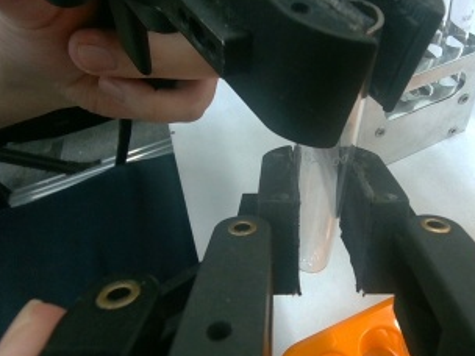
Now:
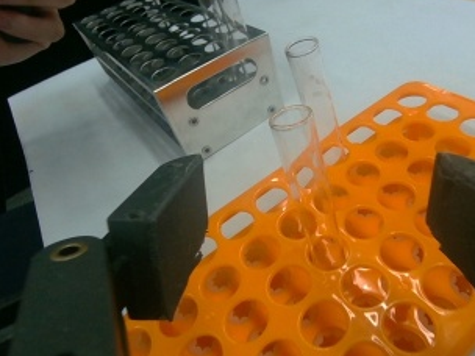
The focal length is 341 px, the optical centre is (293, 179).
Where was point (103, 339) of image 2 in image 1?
on the gripper
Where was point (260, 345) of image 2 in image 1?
out of view
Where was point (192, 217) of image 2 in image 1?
on the gripper
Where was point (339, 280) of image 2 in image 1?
out of view
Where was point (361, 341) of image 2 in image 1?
out of view
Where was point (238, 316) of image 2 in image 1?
out of view
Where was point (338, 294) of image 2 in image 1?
out of view
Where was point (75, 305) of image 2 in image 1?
on the gripper
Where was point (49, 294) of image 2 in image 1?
on the gripper
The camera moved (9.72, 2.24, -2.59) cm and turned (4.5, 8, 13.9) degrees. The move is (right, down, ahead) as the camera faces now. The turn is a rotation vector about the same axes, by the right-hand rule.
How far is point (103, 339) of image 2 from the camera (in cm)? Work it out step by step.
Match in image 1: it moves with the camera, so can't triangulate
Depth ≈ 5.0 cm
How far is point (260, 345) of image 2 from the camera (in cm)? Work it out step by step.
Match in image 1: out of view, so can't triangulate
Depth ≈ 13.1 cm
